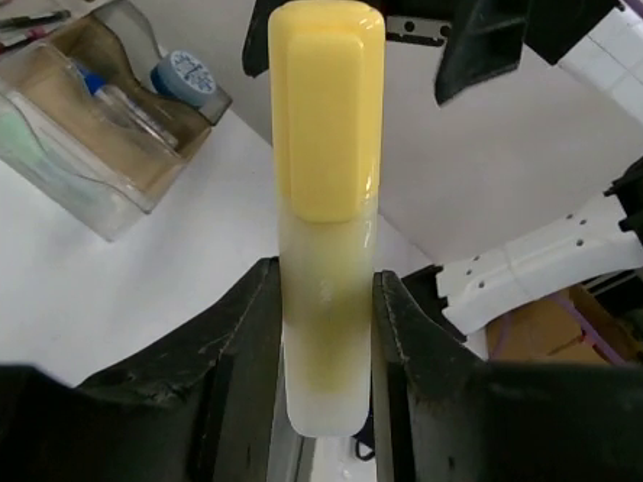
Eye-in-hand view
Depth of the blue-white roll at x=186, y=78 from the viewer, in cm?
about 58.8 cm
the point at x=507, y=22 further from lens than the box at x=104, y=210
no
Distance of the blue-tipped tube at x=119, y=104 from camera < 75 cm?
yes
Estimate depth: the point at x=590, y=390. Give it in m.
about 0.033 m
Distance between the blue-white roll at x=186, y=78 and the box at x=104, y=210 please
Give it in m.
about 0.174 m
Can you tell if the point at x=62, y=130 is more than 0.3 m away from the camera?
yes
